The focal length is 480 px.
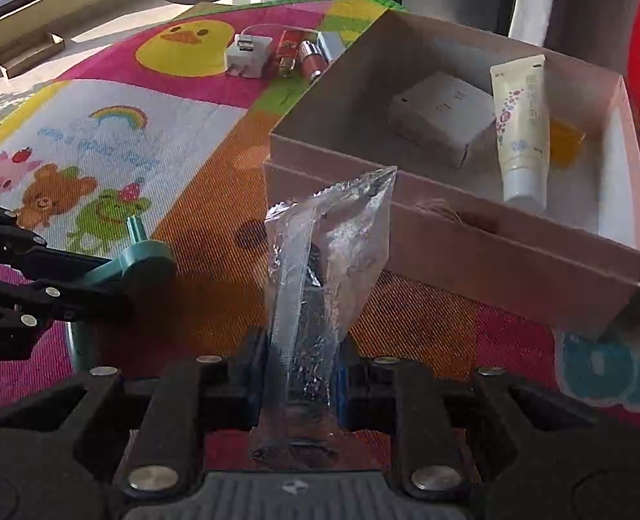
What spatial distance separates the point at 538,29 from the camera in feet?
3.411

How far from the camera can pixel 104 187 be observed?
304 millimetres

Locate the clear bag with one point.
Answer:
(322, 279)

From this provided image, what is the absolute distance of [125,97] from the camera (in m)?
0.370

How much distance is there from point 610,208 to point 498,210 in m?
0.126

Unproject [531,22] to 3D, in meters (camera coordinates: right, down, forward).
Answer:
(0.557, -0.600, 1.045)

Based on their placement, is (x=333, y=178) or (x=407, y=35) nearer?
(x=333, y=178)

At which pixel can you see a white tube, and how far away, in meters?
[521, 131], 0.286 meters

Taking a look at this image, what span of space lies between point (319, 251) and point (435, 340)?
0.453 ft

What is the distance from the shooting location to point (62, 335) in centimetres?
23.1

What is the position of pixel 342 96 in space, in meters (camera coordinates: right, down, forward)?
(0.016, -0.108, 0.306)

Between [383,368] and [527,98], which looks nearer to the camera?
[383,368]

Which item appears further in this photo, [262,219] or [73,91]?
[73,91]

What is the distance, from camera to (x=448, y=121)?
1.034 feet

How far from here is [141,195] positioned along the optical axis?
0.990 feet

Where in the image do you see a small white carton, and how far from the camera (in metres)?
(441, 109), 0.322 metres

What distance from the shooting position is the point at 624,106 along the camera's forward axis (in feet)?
0.896

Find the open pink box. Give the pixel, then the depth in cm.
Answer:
[451, 234], 22.2 cm

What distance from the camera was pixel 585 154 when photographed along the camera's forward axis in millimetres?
330

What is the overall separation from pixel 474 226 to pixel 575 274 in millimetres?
55

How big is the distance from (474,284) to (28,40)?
2127 mm
